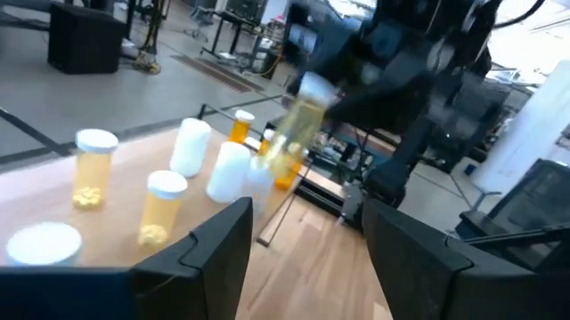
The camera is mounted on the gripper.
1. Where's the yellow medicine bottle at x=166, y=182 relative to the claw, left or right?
left
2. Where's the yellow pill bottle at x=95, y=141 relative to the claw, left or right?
left
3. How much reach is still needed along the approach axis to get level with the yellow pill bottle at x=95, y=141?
11.2 cm.
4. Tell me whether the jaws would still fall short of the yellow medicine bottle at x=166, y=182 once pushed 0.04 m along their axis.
Yes
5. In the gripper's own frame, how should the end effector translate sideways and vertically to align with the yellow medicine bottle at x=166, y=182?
9.8 cm left, then 3.0 cm down.
